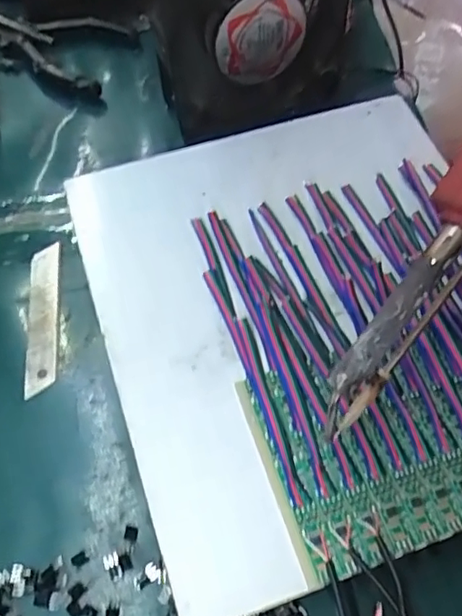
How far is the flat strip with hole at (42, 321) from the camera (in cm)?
33.6
